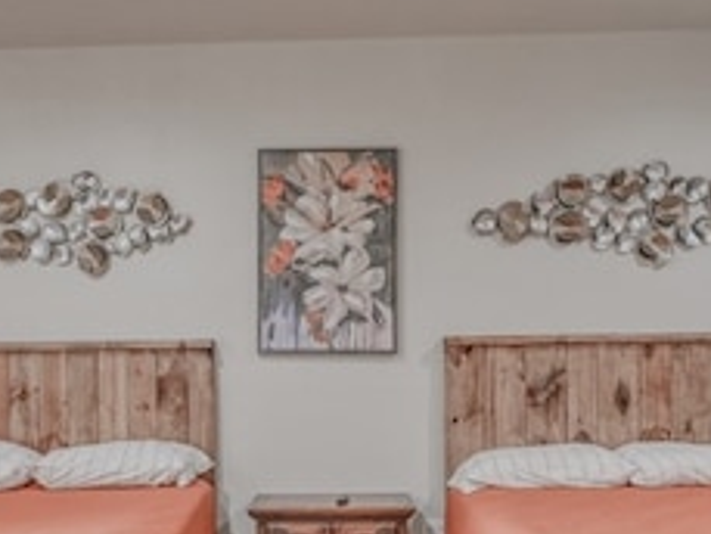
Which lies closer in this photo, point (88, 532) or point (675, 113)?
point (88, 532)

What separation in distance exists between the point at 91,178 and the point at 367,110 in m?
1.21

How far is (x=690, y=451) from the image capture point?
3245 millimetres

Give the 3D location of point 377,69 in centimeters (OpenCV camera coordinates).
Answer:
(9, -82, 375)

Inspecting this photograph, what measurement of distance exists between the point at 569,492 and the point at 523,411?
1.75 feet

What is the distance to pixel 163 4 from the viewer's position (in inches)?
132

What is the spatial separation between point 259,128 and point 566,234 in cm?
137

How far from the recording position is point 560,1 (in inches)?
133

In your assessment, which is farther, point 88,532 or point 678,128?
point 678,128

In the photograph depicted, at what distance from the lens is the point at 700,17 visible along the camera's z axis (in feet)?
11.7

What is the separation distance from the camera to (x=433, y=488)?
357cm

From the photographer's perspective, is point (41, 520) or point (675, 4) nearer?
point (41, 520)

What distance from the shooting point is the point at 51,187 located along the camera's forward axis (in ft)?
12.2

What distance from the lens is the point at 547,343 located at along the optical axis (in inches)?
140

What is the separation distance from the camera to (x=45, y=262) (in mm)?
3705

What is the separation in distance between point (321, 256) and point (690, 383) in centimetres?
161

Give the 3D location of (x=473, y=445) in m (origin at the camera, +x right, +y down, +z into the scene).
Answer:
(0.48, 0.74, 3.49)

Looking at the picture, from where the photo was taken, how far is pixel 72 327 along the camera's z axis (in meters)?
3.68

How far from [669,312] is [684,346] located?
0.52 ft

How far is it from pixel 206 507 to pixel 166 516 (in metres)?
0.50

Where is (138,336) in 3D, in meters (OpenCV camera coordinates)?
(-0.93, 0.31, 3.66)
